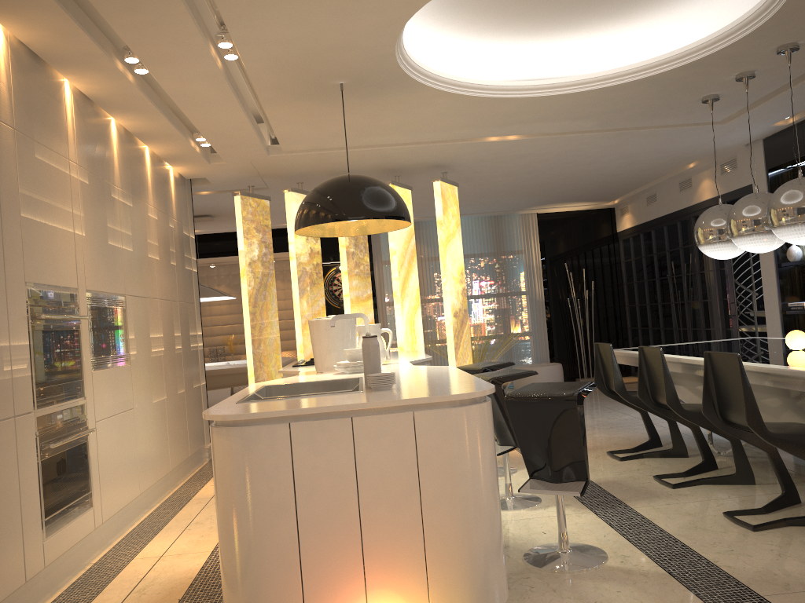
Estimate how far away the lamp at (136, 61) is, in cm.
384.5
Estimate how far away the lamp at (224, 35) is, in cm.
366.9
